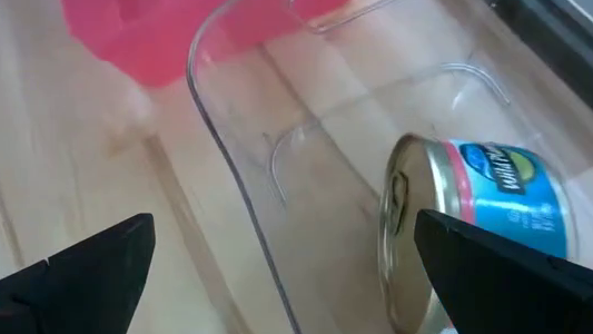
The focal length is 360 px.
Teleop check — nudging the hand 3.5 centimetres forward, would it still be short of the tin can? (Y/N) N
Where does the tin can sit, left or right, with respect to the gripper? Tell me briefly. To bring the tool in line with the tin can, nudge it right.
